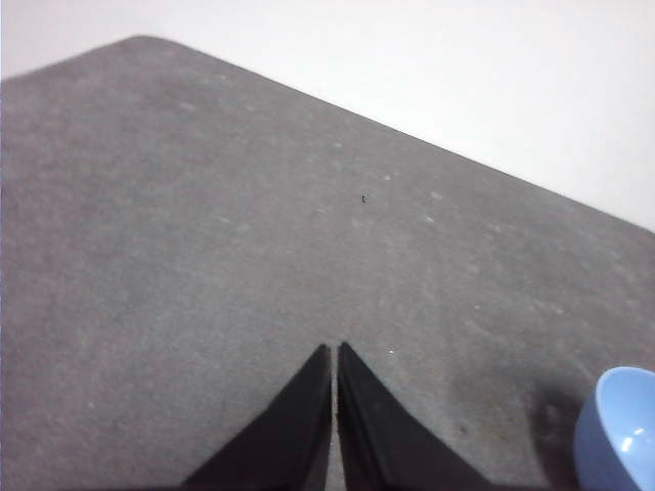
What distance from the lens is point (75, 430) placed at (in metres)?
0.196

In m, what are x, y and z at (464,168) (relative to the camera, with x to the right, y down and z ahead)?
(0.193, -0.117, 0.697)

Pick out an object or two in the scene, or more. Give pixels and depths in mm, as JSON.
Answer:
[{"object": "blue bowl", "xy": [620, 425], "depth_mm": 297}]

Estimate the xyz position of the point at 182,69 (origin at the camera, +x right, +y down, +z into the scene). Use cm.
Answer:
(-19.5, -22.7, 59.9)

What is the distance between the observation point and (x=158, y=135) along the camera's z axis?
429 mm

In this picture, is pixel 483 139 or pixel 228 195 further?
pixel 483 139

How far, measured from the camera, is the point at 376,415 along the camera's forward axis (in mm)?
85

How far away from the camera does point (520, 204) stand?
2.163ft

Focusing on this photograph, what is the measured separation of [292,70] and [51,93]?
34.9 centimetres

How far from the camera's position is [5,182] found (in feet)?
0.995

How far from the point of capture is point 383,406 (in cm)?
8.8

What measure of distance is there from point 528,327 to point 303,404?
1.167ft

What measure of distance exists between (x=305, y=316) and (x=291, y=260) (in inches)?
2.29

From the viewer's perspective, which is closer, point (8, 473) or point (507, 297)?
point (8, 473)

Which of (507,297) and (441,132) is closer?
(507,297)

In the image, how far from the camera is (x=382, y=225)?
0.451 meters

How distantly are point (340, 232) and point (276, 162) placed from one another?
11.9cm

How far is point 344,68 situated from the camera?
0.678 metres
